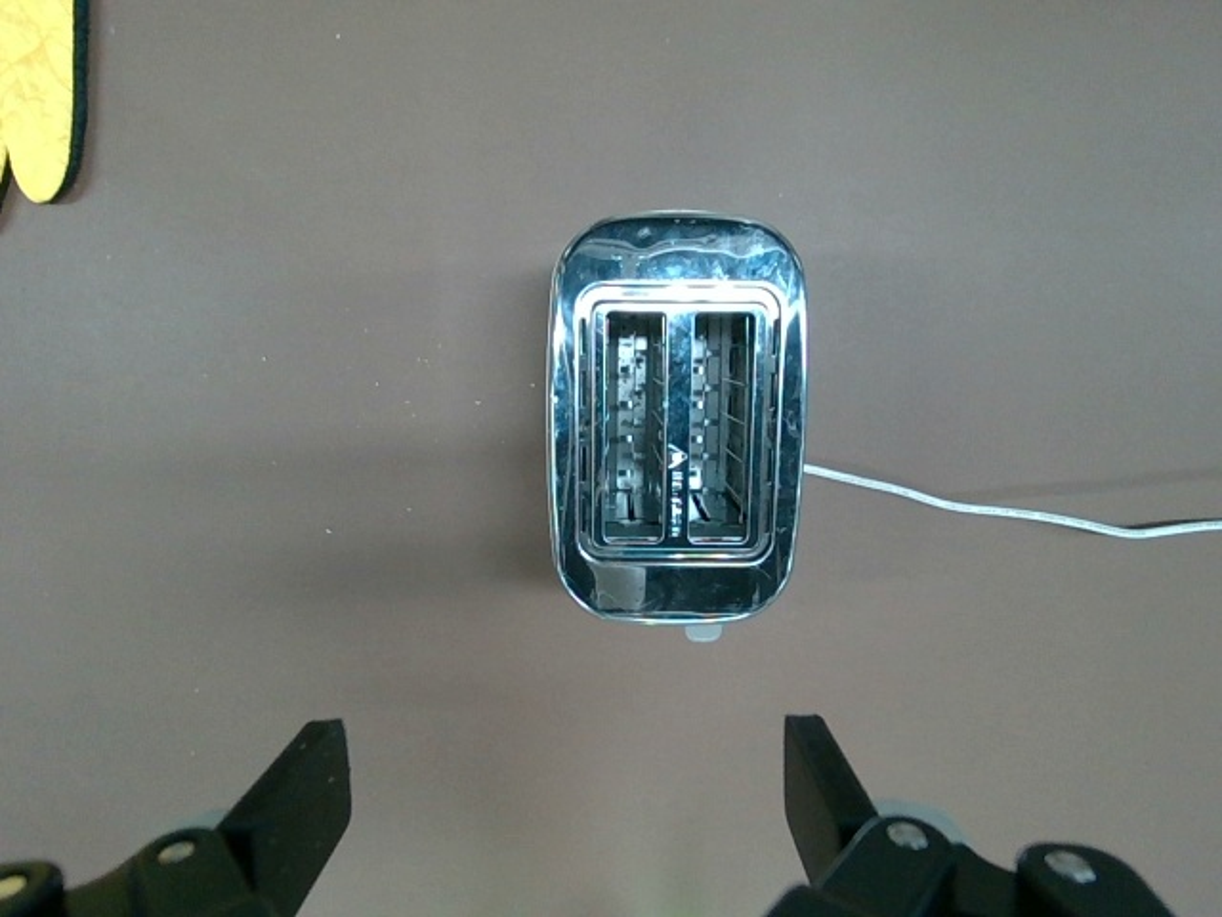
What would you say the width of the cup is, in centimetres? not in this picture
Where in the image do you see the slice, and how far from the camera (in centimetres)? not in view
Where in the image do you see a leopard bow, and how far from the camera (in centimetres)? not visible
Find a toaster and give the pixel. (682, 444)
